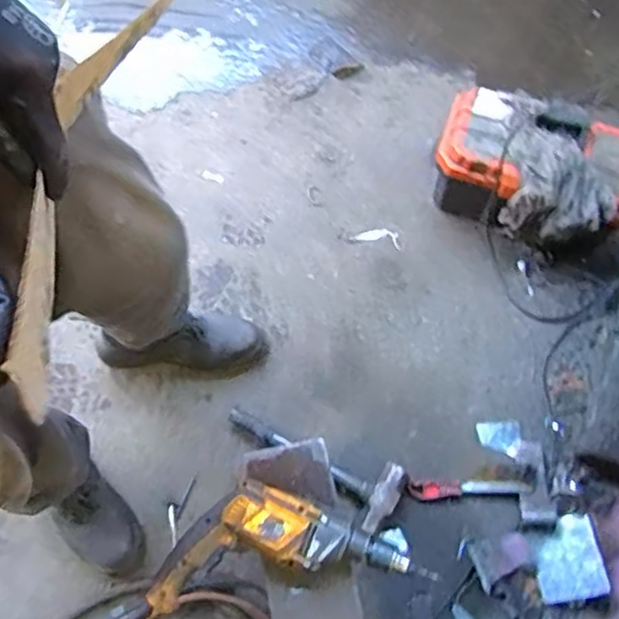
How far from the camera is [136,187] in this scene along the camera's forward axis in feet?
2.23

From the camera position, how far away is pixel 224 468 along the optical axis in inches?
49.65

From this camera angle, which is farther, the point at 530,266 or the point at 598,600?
the point at 530,266

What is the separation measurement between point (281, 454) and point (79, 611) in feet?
1.63

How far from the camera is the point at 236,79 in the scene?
1606 mm

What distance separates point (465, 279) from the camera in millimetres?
1428

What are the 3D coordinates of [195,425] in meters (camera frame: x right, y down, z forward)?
(-0.217, 0.221, 1.288)

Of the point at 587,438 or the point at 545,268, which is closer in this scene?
the point at 587,438

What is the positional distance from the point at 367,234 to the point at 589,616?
842mm

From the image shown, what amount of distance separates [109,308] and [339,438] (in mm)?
622

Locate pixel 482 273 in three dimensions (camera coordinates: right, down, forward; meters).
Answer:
(0.368, -0.077, 1.432)

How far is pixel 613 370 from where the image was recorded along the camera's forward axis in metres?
1.25

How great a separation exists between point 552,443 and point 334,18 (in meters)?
1.13

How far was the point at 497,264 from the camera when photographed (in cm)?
143.7

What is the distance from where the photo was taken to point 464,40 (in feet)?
5.62

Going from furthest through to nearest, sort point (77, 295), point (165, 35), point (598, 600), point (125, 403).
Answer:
point (165, 35)
point (125, 403)
point (598, 600)
point (77, 295)

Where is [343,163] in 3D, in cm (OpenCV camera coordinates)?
(7.6, -32.9, 152.6)

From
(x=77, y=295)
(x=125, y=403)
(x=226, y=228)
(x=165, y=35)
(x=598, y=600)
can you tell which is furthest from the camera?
(x=165, y=35)

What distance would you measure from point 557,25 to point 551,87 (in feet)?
0.72

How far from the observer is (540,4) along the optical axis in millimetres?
1751

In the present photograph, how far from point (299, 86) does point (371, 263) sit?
1.600ft

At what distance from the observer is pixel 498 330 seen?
54.84 inches

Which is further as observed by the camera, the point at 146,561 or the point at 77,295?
the point at 146,561
